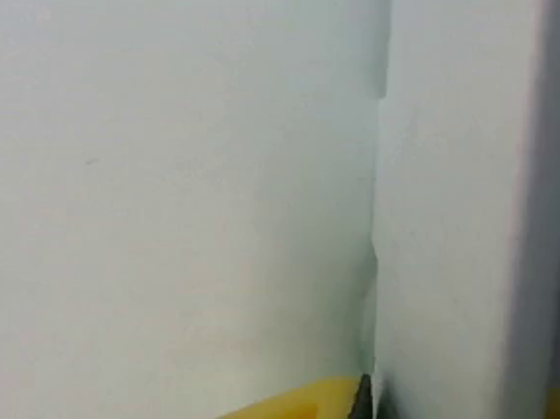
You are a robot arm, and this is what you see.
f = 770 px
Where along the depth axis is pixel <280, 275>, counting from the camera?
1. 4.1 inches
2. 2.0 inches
1. 4.1 inches

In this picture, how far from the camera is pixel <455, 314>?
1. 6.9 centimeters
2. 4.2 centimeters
1. 6.9 centimeters

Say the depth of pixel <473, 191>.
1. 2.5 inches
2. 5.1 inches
1. 2.5 inches

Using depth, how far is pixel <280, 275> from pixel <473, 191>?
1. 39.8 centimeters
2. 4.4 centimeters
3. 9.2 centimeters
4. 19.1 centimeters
2. 4.4 centimeters

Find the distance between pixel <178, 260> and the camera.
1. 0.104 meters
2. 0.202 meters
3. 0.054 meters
1. 0.104 meters

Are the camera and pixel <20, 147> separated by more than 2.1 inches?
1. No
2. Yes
2. Yes

